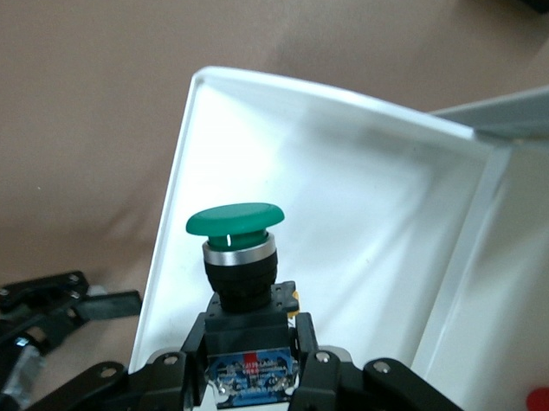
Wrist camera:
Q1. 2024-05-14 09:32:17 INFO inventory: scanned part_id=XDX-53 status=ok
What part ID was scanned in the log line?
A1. XDX-53

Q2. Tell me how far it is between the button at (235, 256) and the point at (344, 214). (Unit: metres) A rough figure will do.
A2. 0.12 m

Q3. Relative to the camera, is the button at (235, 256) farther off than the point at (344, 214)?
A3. No

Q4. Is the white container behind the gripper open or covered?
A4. Open

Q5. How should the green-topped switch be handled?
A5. Grip it firmly by its black body and avoid pressing the green cap.

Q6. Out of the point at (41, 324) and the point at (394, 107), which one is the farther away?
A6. The point at (41, 324)

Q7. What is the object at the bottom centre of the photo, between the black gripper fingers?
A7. A push button switch

